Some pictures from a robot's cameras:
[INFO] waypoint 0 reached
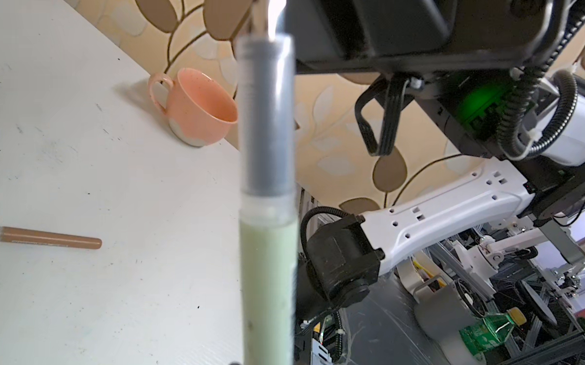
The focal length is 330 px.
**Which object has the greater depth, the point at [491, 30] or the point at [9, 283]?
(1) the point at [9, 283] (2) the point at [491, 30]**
1

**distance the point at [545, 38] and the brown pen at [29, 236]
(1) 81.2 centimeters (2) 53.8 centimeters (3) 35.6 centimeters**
3

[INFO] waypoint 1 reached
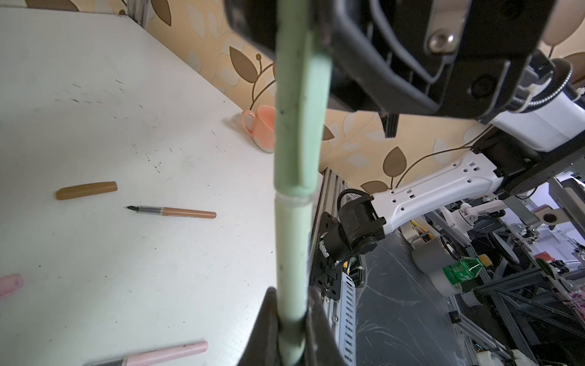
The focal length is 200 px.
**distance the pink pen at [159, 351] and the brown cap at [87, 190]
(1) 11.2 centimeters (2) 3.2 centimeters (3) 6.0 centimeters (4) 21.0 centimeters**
4

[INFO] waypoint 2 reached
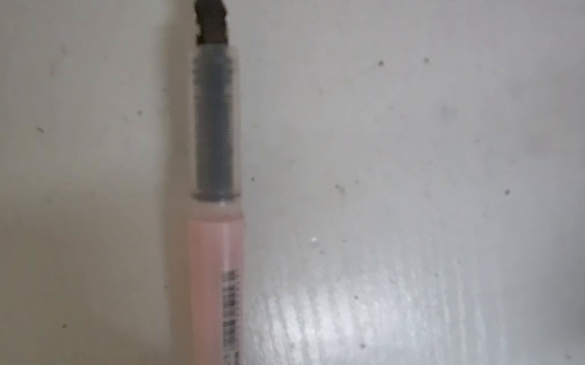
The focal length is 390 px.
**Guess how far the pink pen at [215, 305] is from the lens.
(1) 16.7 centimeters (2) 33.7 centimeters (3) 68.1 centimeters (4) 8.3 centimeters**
4

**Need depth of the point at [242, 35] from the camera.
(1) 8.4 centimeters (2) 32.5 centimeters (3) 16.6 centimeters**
1

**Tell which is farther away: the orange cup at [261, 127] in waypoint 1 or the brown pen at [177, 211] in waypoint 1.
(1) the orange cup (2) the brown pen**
1

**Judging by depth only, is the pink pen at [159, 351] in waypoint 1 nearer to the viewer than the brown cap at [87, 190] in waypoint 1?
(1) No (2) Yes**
2

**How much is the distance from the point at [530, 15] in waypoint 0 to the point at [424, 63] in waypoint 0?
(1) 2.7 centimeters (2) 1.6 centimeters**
1

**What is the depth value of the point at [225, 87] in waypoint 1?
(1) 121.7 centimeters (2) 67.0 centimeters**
2

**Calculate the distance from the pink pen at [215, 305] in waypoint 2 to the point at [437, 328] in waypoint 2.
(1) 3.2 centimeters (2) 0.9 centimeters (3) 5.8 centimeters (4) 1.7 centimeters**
3

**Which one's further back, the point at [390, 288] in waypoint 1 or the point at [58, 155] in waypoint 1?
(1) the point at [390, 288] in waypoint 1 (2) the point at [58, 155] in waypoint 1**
1

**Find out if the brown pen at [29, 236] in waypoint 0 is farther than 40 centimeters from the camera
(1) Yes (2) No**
2

